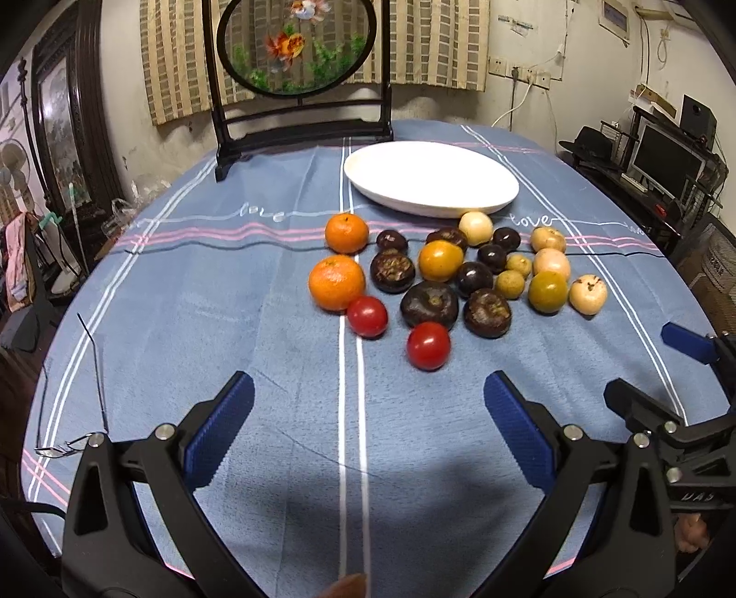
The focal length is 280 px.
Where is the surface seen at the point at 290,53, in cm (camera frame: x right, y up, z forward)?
(-14.4, 44.5, 37.4)

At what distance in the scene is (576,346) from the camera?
0.632 ft

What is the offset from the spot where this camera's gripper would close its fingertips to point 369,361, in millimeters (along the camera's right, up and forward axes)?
(1, -15, 68)

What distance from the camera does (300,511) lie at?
0.410ft

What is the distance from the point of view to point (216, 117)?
1.372 ft

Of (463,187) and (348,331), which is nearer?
(348,331)

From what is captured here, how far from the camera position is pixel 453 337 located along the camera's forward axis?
211mm

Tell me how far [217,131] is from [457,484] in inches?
24.97

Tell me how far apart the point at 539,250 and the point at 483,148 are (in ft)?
1.188

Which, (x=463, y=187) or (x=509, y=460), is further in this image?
(x=463, y=187)

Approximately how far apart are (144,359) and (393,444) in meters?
0.224

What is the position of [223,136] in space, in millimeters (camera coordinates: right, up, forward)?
(-296, 317, 462)

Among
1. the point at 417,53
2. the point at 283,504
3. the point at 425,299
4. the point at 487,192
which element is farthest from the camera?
the point at 417,53

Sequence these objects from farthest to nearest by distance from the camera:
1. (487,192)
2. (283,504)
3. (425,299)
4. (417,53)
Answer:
(417,53)
(487,192)
(425,299)
(283,504)

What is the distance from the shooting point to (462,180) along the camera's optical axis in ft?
1.334

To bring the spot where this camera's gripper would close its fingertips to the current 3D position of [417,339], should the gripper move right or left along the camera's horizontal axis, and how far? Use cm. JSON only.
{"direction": "right", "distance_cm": 3.4}

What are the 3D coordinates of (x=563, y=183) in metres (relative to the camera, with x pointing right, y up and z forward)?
(0.370, 0.204, 0.414)

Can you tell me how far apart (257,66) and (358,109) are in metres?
0.739

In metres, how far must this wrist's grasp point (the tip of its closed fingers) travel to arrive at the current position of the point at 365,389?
0.060

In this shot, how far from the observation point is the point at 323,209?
1.140 feet

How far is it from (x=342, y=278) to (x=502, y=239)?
0.183 m

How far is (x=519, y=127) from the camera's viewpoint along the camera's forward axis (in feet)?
3.383

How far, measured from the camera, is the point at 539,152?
52.0 centimetres

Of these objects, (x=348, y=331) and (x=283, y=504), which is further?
(x=348, y=331)

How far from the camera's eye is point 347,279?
217 mm

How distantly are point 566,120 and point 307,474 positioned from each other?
1647 millimetres

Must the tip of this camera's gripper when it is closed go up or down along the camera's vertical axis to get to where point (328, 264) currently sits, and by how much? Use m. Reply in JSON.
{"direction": "up", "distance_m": 0.057}
